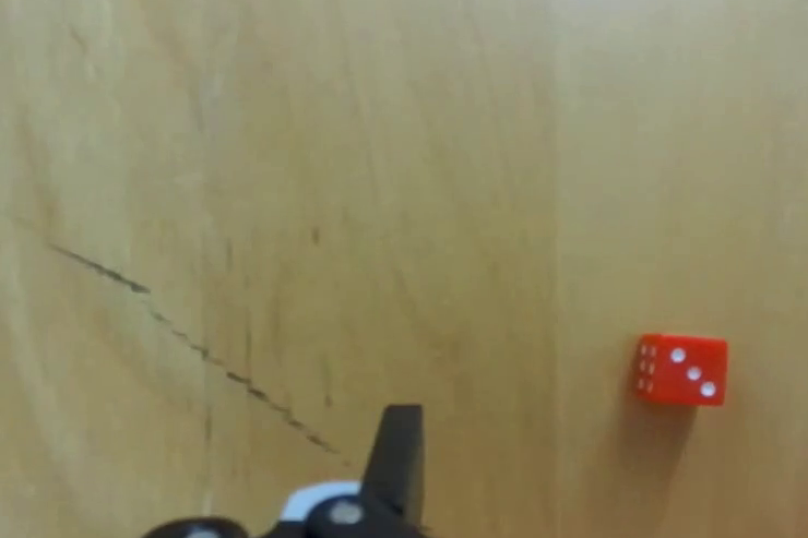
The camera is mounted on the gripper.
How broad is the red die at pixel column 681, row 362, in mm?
~20 mm.
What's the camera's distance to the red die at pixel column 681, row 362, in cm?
~17.5 cm.
